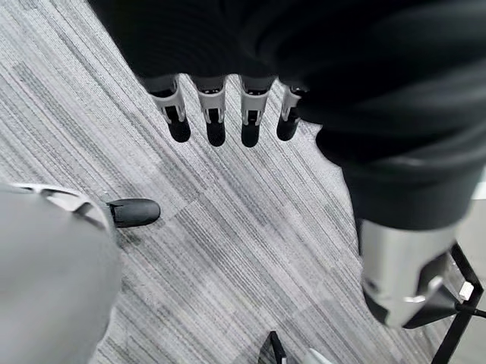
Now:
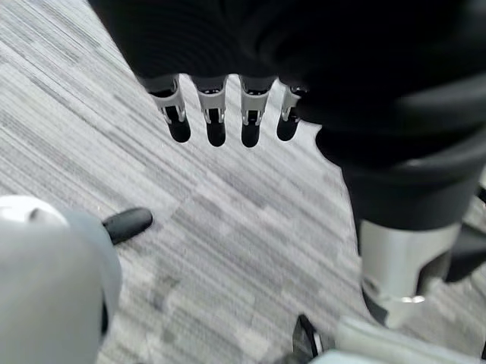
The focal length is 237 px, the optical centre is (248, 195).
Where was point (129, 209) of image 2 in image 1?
[137, 199]
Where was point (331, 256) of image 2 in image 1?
[312, 284]
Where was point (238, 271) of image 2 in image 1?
[226, 281]
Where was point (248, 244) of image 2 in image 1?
[241, 257]
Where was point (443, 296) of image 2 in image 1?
[396, 337]
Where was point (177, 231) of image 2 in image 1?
[178, 231]
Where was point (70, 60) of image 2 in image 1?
hidden
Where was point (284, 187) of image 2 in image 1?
[287, 210]
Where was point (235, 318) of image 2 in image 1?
[213, 324]
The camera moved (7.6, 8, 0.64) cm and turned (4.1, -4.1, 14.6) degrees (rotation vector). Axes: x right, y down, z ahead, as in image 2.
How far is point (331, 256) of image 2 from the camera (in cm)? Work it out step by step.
Match in image 1: (312, 284)
Lens distortion: small
Without the rotation = (312, 284) rotated by (-4.1, 4.1, -14.6) degrees = (356, 284)
Shift in y = 284 − 256 = 28 px
Pixels from centre = 284 − 195 = 89 px
Depth = (focal length × move down − pixels from centre × move ahead) / shift = (237 × 8 − 89 × 0.64) / 28 = (1896 − 56.96) / 28 = 1839.04 / 28 = 65.7 cm
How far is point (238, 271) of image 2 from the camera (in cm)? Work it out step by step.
Match in image 1: (226, 281)
Lens distortion: small
Without the rotation = (226, 281) rotated by (-4.1, 4.1, -14.6) degrees = (268, 301)
Shift in x = 268 − 238 = 30 px
Pixels from centre = 268 − 248 = 20 px
Depth = (focal length × move right − pixels from centre × move ahead) / shift = (237 × 7.6 − 20 × 0.64) / 30 = (1801.2 − 12.8) / 30 = 1788.4 / 30 = 59.6 cm
